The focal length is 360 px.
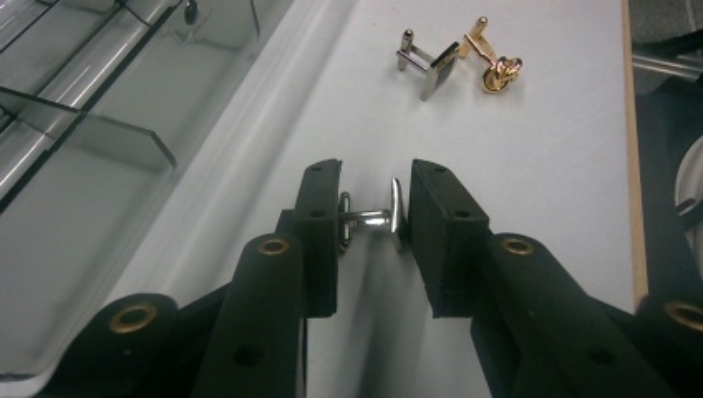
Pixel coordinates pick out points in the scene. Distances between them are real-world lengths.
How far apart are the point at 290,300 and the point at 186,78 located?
0.112m

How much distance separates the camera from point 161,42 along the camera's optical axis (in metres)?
0.143

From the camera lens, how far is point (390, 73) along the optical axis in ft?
0.455

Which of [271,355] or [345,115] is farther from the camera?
[345,115]

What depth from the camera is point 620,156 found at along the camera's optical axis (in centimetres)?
12.2

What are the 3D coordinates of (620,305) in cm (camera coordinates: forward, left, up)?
(9.9, -7.5, -3.0)

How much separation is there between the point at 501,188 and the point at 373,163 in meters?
0.042

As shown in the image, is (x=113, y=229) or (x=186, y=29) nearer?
(x=113, y=229)

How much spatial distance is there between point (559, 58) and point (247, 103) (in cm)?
12.3

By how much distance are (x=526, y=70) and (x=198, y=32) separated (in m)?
0.132

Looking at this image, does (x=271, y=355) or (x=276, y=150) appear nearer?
(x=271, y=355)

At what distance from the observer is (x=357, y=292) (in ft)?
0.331

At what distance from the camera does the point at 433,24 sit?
152mm

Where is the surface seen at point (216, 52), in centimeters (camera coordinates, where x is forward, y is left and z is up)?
(14.2, 5.4, 5.8)

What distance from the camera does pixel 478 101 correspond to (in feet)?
0.435

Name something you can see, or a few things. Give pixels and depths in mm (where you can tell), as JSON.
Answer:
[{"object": "clear plastic compartment box", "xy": [100, 156]}, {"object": "silver cufflink", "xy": [370, 218], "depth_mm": 99}, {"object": "gold cufflink", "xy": [496, 68], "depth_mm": 124}]

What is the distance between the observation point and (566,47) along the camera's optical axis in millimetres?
145

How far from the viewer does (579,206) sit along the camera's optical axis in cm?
11.3
